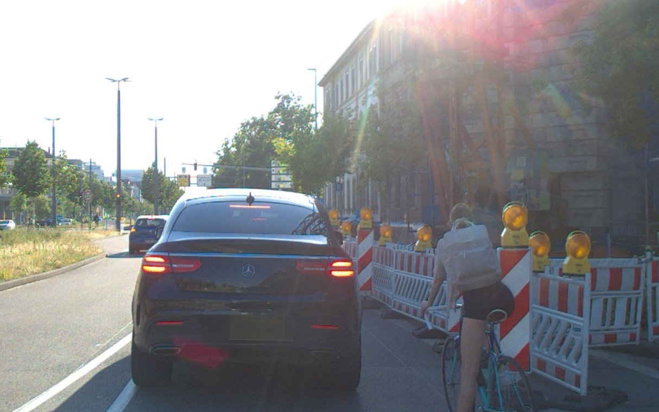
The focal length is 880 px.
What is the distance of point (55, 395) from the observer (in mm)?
7256

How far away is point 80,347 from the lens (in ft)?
32.2

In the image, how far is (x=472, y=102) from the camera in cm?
1799

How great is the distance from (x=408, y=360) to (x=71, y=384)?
12.3 ft

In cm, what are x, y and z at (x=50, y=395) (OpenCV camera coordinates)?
(-234, 152, 727)

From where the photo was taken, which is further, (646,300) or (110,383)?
(646,300)

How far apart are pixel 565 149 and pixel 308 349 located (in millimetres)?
10978

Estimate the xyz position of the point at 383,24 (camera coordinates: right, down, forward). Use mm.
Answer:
(3049, -9921, 51066)

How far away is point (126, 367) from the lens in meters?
8.64

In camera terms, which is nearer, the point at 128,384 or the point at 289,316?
the point at 289,316

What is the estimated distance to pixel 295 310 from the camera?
6.96m

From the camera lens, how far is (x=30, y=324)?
11703 millimetres

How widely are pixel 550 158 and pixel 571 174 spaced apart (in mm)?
1283

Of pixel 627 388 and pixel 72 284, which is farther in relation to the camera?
pixel 72 284

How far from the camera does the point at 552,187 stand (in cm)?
1715

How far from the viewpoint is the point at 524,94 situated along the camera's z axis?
17537mm

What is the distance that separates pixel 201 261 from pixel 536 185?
9768 millimetres

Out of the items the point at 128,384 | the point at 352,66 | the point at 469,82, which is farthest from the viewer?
the point at 352,66

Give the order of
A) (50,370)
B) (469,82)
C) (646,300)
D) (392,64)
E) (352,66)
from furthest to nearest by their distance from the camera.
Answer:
(352,66)
(392,64)
(469,82)
(646,300)
(50,370)

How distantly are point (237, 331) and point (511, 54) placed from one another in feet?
39.1

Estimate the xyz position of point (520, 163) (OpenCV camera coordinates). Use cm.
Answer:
(325, -69, 1536)

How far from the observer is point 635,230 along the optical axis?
21.9 m

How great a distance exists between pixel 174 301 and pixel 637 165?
1359 centimetres
